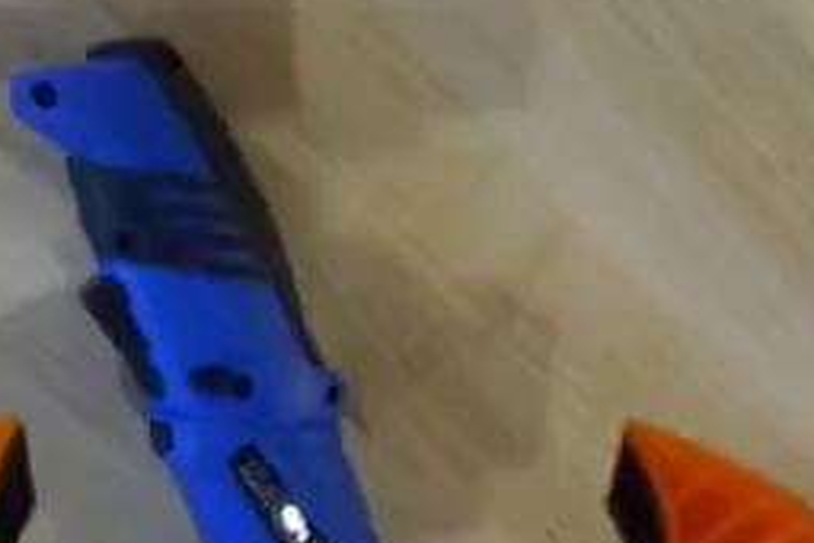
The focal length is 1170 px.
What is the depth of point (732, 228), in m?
0.365
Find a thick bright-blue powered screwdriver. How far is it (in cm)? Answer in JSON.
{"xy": [209, 359], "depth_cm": 27.3}
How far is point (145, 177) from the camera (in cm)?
26.2
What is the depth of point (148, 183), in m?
0.262
